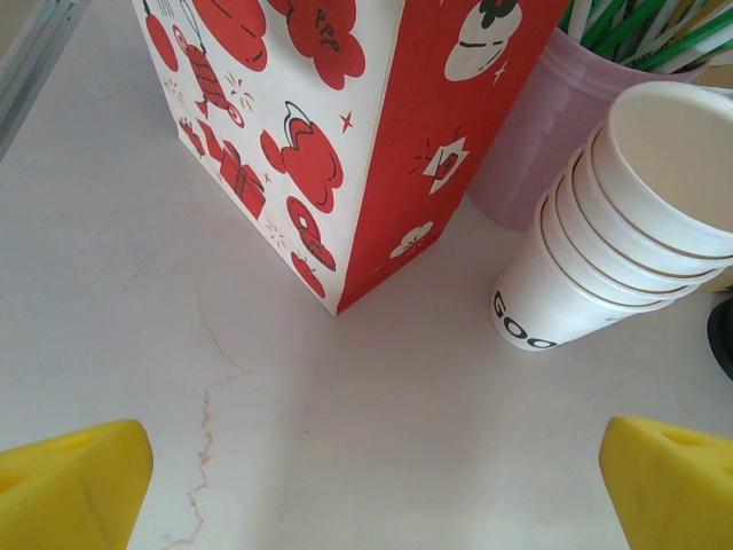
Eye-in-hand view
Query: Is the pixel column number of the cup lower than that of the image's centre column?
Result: no
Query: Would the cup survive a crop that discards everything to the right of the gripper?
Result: no
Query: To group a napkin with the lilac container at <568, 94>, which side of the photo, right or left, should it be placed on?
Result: right
